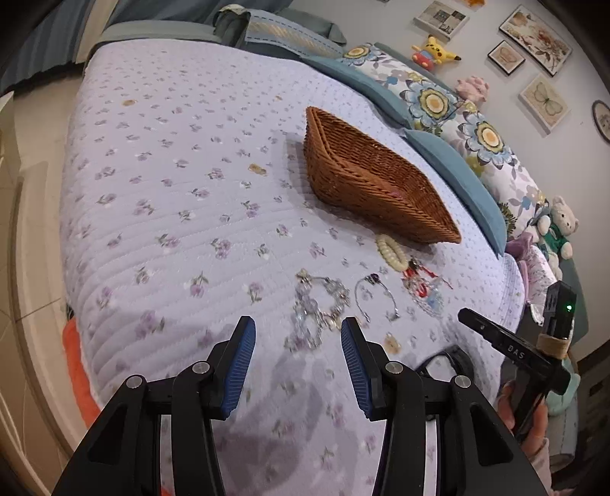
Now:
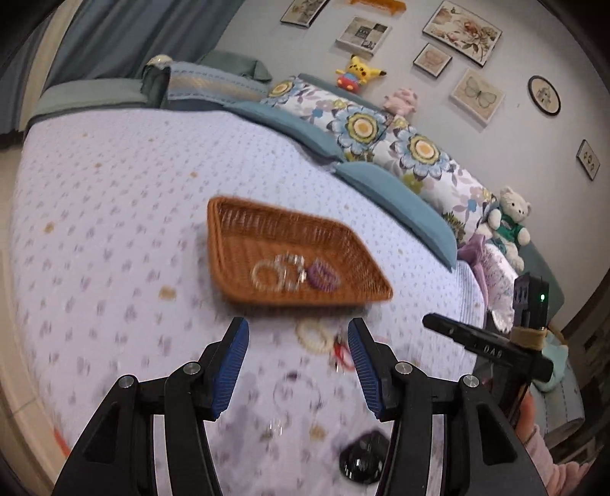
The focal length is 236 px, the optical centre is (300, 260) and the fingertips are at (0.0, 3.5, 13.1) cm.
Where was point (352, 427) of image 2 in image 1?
[420, 351]
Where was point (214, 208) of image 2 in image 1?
[314, 112]
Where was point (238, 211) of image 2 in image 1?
[331, 126]
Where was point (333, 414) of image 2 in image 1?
[405, 330]
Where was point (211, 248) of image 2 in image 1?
[312, 138]
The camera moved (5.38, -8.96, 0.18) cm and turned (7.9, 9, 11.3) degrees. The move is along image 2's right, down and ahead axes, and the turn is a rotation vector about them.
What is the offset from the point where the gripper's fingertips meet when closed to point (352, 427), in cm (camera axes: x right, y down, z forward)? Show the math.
Match in image 1: (420, 351)
Lens distortion: too large to triangulate
Depth ≈ 21.9 cm
Right of the camera ≈ 6.1 cm
Down from the camera ≈ 19.3 cm
From the fingertips = (right, down, depth) - fingertips = (6.1, 19.3, 21.9) - (0.0, 3.5, 13.1) = (6.1, 15.8, 8.8) cm
Is that point where the fingertips would close? no
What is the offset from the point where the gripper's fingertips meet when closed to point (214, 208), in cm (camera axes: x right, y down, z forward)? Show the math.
Match in image 1: (314, 112)
Lens distortion: too large to triangulate
Depth ≈ 30.4 cm
Right of the camera ≈ -11.8 cm
Down from the camera ≈ -7.2 cm
From the fingertips = (right, down, depth) - fingertips = (-11.8, -7.2, 30.4) - (0.0, 3.5, 13.1) = (-11.8, -10.7, 17.3) cm
Is that point where the fingertips would close? no
